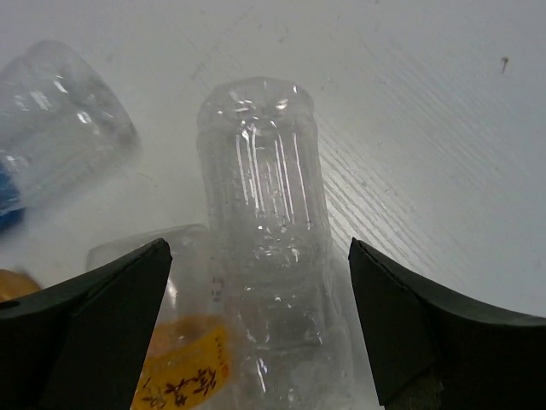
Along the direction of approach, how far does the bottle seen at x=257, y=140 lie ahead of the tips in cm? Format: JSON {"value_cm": 9.2}
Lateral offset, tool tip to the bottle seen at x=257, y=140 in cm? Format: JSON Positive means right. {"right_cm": -0.5}
